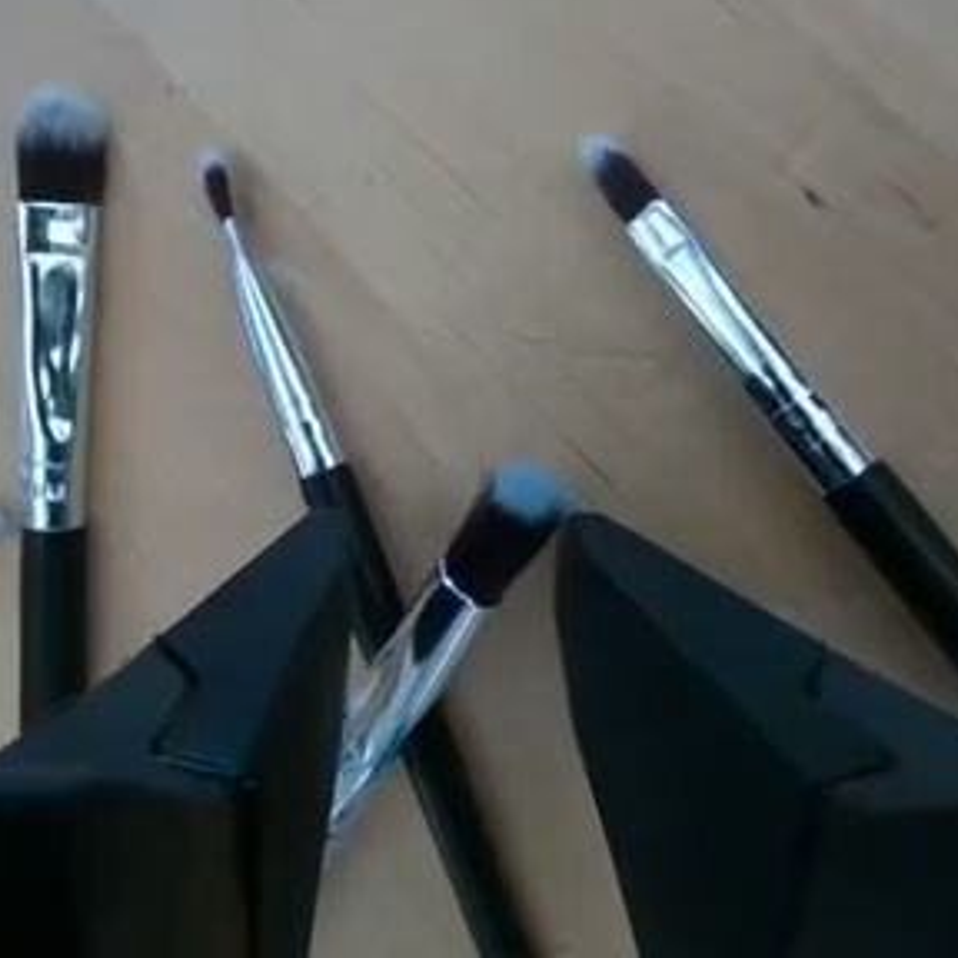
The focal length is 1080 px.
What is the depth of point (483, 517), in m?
0.102
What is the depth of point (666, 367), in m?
0.102
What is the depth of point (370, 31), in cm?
11.4
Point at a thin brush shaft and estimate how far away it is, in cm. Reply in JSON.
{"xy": [457, 856], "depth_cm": 11.3}
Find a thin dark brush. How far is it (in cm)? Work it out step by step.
Position in the image: (64, 131)
Endpoints: (18, 143), (108, 148)
Size in pixels = √((108 - 18)² + (148 - 143)²) = 90 px
Physical size ≈ 1.1 cm
Depth = focal length × physical size / size in pixels = 1080 × 1.1 / 90 = 13.2 cm
